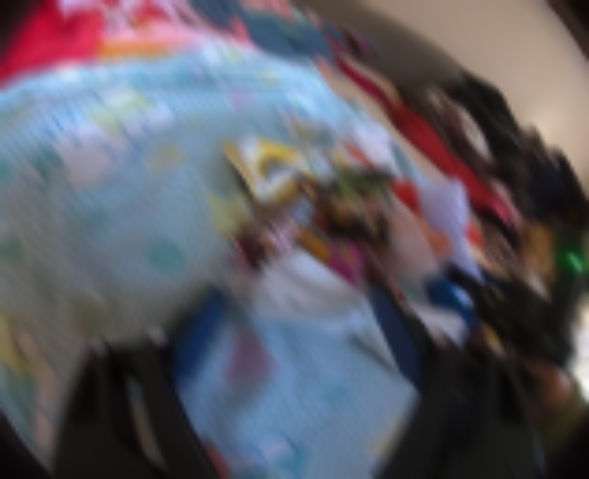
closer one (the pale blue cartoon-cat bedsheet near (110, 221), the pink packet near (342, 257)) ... The pale blue cartoon-cat bedsheet.
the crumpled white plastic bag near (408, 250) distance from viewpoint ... 0.151 meters.
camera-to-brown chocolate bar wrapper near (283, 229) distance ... 0.139 meters.
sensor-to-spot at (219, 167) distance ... 0.163 meters.
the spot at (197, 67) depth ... 0.206 meters.
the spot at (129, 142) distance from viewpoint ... 0.133 meters.
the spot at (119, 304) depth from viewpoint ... 0.084 meters.
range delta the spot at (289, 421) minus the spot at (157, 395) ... 0.046 meters.
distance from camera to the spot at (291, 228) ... 0.143 meters.
